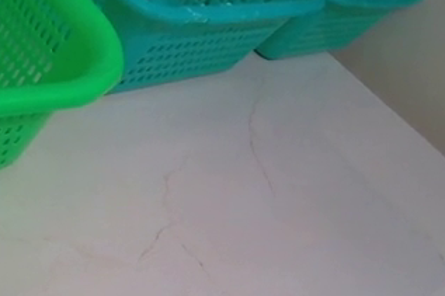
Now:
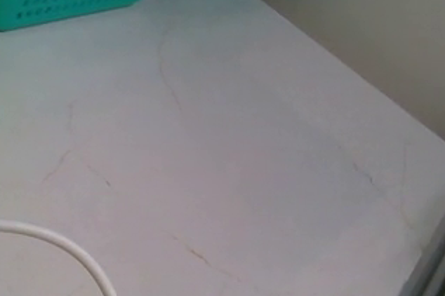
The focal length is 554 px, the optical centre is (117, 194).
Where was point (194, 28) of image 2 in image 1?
[283, 99]
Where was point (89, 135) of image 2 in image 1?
[183, 210]
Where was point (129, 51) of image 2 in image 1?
[222, 121]
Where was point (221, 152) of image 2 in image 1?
[309, 236]
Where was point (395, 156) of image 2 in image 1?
out of view
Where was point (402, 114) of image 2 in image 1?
out of view
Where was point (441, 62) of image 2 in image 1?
out of view
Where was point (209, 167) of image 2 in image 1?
[298, 252]
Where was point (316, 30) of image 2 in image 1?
[400, 103]
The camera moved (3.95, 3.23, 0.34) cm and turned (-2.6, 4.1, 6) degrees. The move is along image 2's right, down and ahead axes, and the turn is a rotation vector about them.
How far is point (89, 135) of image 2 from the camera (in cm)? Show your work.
Same point in image 1: (183, 210)
Lens distortion: small
Without the rotation = (183, 210) rotated by (2.6, -4.1, -6) degrees = (143, 180)
Shift in x = 143 - 89 = 54 px
Pixels from centre = 143 - 117 = 26 px
Depth = (focal length * move right - pixels from centre * move ahead) / shift = (554 * 3.95 - 26 * 0.34) / 54 = (2188.3 - 8.84) / 54 = 2179.46 / 54 = 40.4 cm
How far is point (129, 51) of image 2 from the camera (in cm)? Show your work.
Same point in image 1: (222, 121)
Lens distortion: small
Without the rotation = (222, 121) rotated by (2.6, -4.1, -6) degrees = (173, 88)
Shift in x = 173 - 129 = 44 px
Pixels from centre = 173 - 117 = 56 px
Depth = (focal length * move right - pixels from centre * move ahead) / shift = (554 * 3.95 - 56 * 0.34) / 44 = (2188.3 - 19.04) / 44 = 2169.26 / 44 = 49.3 cm
